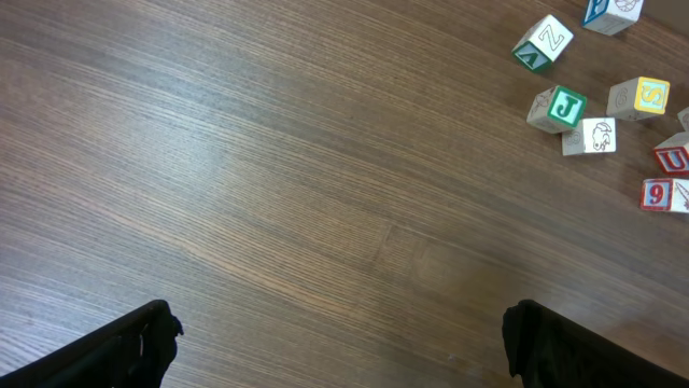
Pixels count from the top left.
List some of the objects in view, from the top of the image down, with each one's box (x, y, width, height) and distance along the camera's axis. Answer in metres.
wooden alphabet block: [512, 15, 61, 57], 0.305 m
wooden alphabet block: [606, 77, 64, 44], 0.311 m
wooden alphabet block: [526, 86, 61, 48], 0.305 m
wooden alphabet block: [562, 117, 54, 39], 0.308 m
wooden alphabet block: [641, 179, 48, 34], 0.314 m

